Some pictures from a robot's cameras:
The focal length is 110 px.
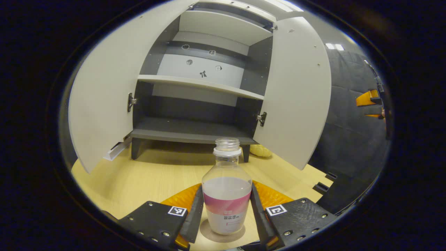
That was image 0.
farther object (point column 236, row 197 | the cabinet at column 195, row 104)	the cabinet at column 195, row 104
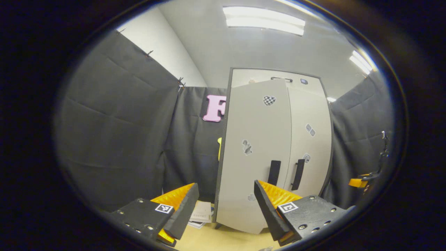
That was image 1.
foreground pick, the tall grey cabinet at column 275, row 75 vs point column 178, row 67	the tall grey cabinet at column 275, row 75
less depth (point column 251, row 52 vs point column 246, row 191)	point column 246, row 191
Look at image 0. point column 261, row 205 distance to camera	7.9 centimetres
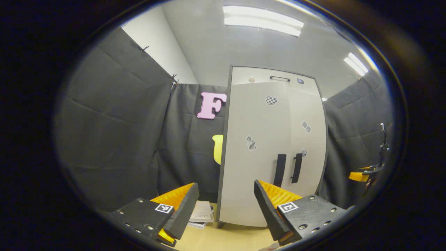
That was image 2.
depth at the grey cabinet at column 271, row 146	40.6 centimetres
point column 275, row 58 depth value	161.0 centimetres
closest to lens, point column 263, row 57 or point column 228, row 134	point column 228, row 134
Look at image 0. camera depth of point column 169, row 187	23.4 centimetres
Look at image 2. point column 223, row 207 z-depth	40.0 centimetres
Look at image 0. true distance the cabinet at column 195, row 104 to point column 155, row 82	25.9 centimetres
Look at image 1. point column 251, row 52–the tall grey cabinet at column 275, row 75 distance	166.7 centimetres
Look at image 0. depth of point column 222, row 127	52.9 centimetres
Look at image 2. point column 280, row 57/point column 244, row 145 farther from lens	point column 280, row 57
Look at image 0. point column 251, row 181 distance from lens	11.7 centimetres
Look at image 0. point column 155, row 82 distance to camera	34.1 centimetres
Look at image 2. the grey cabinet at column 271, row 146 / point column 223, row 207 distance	39.4 centimetres
